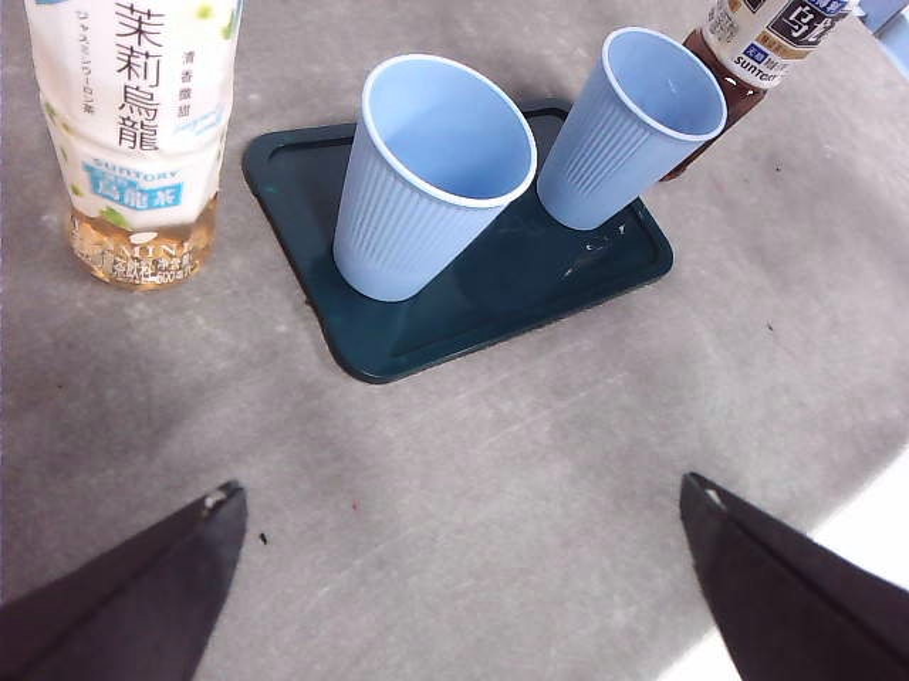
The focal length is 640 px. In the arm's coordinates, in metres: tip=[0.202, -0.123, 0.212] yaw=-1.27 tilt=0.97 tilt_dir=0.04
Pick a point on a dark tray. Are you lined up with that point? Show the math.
Dark tray: pixel (531, 270)
Going straight down, the gripper lands at: (313, 639)
Gap right in the image ~ 0.111 m
Gap up in the image ~ 0.220 m
Image right, in the arm's axes = (cos(yaw), sin(yaw)) = (cos(-1.27), sin(-1.27)) = (0.296, -0.955)
Image up, in the arm's axes = (-sin(yaw), cos(yaw)) = (0.955, 0.296)
Move = gap right * image right + gap up * image up = 0.111 * (0.296, -0.955) + 0.220 * (0.955, 0.296) = (0.243, -0.041) m
Goal = tip + move = (0.202, -0.123) + (0.243, -0.041) = (0.445, -0.164) m
Length of the move = sqrt(0.243**2 + (-0.041)**2) = 0.246 m
Lined up (within 0.02 m)? 0.246 >= 0.02, so no
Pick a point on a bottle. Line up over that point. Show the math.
Bottle: pixel (749, 41)
Going straight down, the gripper lands at: (313, 639)
Gap right in the image ~ 0.207 m
Gap up in the image ~ 0.329 m
Image right, in the arm's axes = (cos(yaw), sin(yaw)) = (cos(-1.27), sin(-1.27)) = (0.296, -0.955)
Image up, in the arm's axes = (-sin(yaw), cos(yaw)) = (0.955, 0.296)
Move = gap right * image right + gap up * image up = 0.207 * (0.296, -0.955) + 0.329 * (0.955, 0.296) = (0.375, -0.100) m
Goal = tip + move = (0.202, -0.123) + (0.375, -0.100) = (0.577, -0.223) m
Length of the move = sqrt(0.375**2 + (-0.100)**2) = 0.388 m
Already lined up (within 0.02 m)? 0.388 >= 0.02, so no
